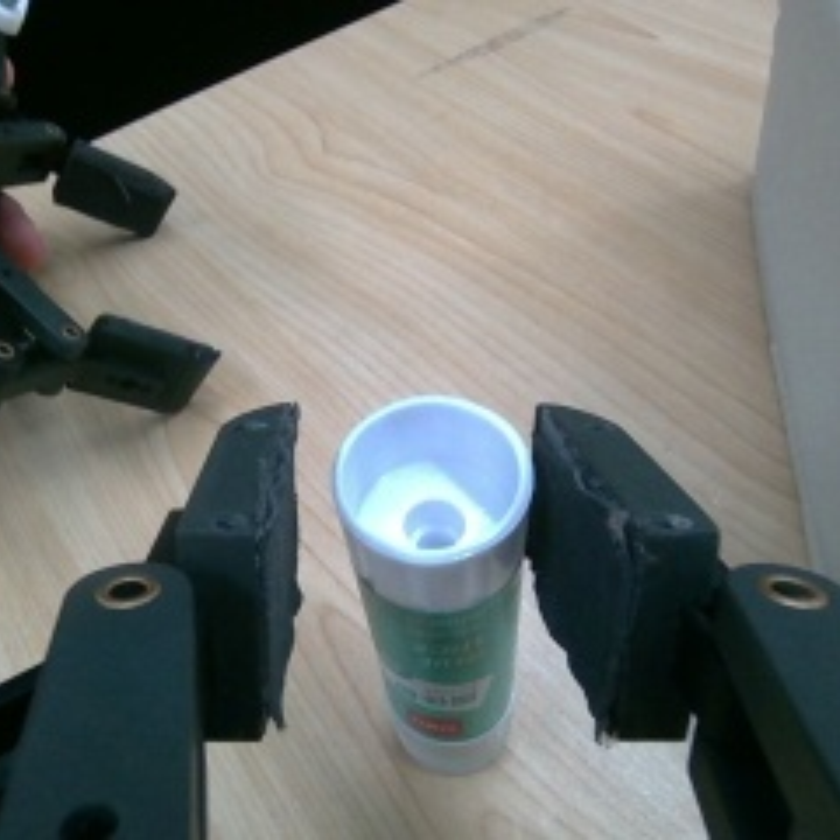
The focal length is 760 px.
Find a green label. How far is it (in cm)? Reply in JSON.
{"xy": [435, 638], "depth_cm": 9.5}
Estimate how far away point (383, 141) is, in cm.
31.9
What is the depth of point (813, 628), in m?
0.07
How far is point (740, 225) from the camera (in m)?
0.26
